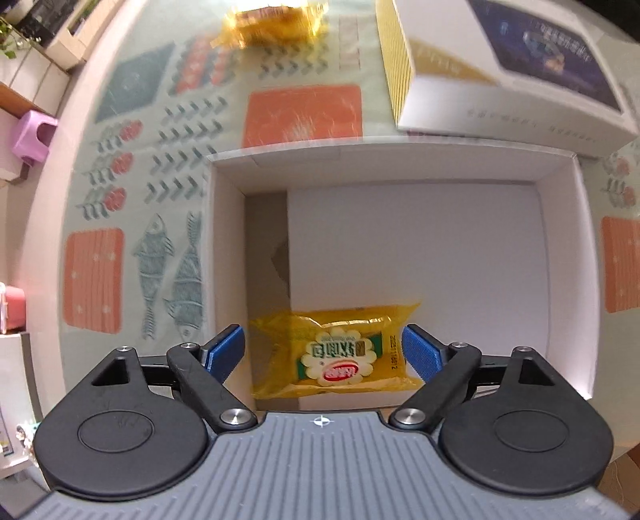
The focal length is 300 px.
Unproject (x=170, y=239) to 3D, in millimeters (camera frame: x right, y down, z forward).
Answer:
(-129, -15, 228)

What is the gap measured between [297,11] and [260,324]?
11.23 inches

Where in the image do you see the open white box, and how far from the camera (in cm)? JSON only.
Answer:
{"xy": [395, 158], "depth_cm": 17.3}

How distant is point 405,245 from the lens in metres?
0.205

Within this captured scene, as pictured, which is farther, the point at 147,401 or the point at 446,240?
the point at 446,240

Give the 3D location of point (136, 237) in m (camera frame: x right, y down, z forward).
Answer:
(-0.169, -0.018, 0.231)

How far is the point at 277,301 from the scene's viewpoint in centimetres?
20.9

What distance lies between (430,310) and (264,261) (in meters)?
0.124

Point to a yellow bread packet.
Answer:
(336, 352)

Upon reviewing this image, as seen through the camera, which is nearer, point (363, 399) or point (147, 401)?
point (147, 401)

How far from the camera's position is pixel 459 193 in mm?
205

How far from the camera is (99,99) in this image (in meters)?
0.259

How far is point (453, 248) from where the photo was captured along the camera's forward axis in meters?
0.202

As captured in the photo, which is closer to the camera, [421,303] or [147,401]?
[147,401]

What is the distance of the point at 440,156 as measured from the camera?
0.555ft

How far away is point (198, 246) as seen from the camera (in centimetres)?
22.6

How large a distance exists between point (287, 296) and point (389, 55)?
217mm

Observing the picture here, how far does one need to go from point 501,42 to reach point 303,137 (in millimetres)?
186

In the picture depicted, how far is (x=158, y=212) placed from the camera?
232mm
